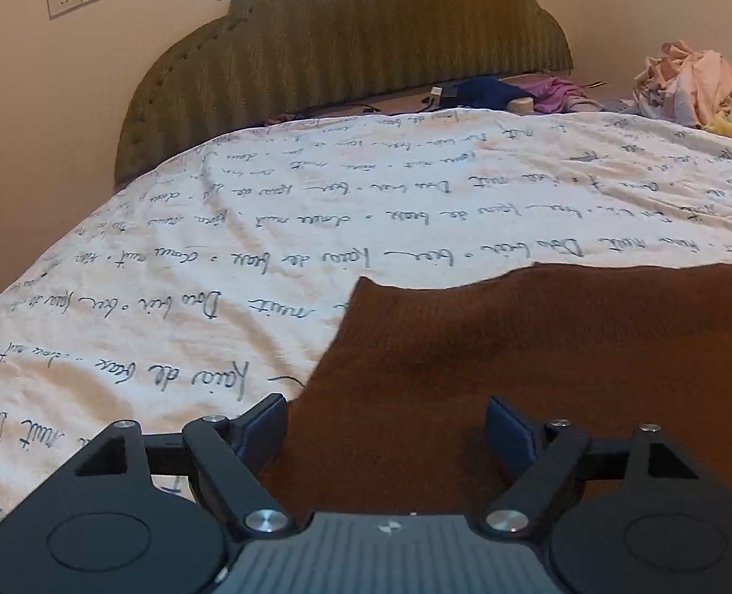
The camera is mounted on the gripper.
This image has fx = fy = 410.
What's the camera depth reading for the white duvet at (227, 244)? about 35.2 cm
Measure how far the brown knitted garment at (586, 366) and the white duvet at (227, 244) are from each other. about 30.0 cm
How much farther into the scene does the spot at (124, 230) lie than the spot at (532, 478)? about 32.3 cm
